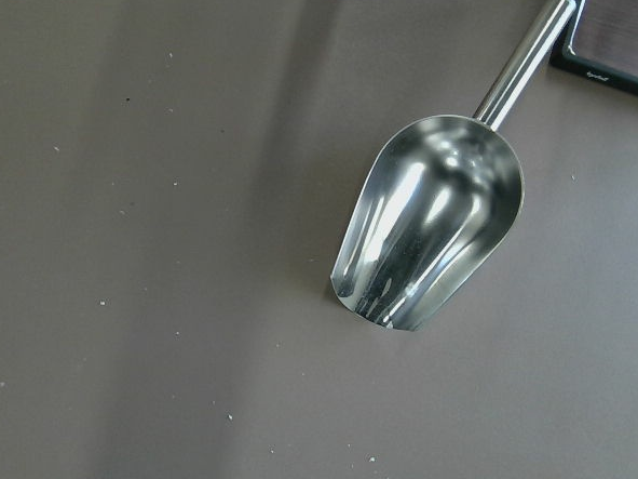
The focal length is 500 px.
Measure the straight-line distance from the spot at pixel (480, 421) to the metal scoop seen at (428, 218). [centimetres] 14.8 cm
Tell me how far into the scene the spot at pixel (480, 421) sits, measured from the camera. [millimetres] 348 mm
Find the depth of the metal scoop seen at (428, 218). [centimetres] 32.9 cm
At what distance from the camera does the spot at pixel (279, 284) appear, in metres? 0.348 m
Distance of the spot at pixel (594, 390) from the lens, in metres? 0.353 m
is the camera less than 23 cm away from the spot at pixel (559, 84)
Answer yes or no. no
